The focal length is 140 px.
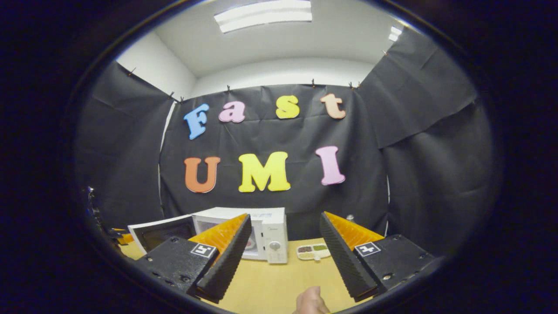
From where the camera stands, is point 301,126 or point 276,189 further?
point 301,126

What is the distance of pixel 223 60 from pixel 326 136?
2079 mm

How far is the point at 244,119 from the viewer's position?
1.038m

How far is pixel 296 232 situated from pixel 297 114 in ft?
3.169

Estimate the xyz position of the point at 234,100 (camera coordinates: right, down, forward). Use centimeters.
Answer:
(-40.4, -59.8, 108.5)

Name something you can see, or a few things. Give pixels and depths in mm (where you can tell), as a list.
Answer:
- white microwave [266, 233]: 452 mm
- small divided dish [312, 251]: 513 mm
- wooden table [270, 278]

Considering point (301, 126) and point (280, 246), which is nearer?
point (280, 246)

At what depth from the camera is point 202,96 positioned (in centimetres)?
103.7

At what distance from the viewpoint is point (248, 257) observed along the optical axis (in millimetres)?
457

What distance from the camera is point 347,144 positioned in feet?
3.005

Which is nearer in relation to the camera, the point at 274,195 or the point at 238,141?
the point at 274,195

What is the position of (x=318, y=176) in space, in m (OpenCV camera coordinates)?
(0.258, 0.126, 0.890)

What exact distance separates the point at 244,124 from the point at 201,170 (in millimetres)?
520

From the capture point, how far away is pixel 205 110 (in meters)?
1.019

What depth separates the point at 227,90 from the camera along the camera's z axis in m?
1.142

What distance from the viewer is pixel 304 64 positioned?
155.5cm

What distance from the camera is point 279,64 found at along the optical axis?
5.192ft

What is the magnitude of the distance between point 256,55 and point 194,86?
3.726ft
